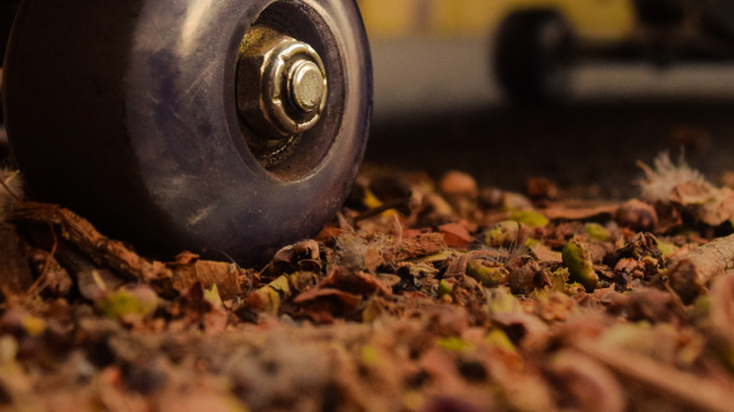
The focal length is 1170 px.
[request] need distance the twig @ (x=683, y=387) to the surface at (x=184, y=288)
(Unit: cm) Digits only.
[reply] 7.4
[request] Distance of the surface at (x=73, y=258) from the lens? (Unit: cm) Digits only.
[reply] 18.1
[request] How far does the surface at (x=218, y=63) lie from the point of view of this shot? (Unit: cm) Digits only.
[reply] 18.2
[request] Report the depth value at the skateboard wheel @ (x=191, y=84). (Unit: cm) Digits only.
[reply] 17.8
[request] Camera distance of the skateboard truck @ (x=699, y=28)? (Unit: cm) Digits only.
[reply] 51.2
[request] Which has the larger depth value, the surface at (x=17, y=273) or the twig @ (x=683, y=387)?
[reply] surface at (x=17, y=273)
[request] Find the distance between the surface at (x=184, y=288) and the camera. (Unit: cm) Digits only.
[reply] 17.7
